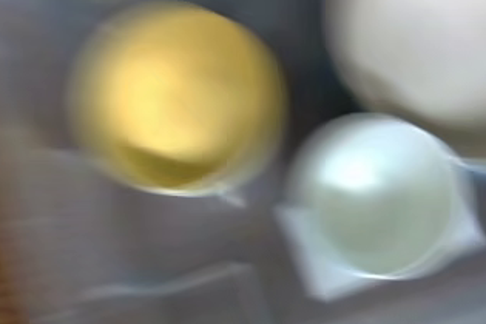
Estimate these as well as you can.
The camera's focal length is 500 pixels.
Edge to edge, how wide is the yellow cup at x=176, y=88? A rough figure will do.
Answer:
0.12 m
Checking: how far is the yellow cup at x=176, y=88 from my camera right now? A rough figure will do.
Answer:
0.36 m
